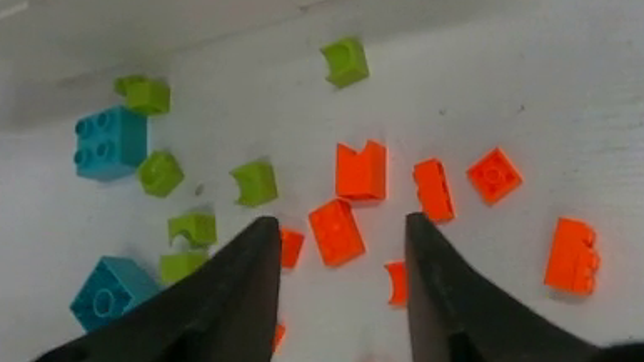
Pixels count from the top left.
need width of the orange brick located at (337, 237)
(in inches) ~0.7 in
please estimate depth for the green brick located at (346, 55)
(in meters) ~0.290 m
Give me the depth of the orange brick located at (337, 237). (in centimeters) ~27.1 cm
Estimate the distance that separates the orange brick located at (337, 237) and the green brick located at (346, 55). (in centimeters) ~7.9 cm
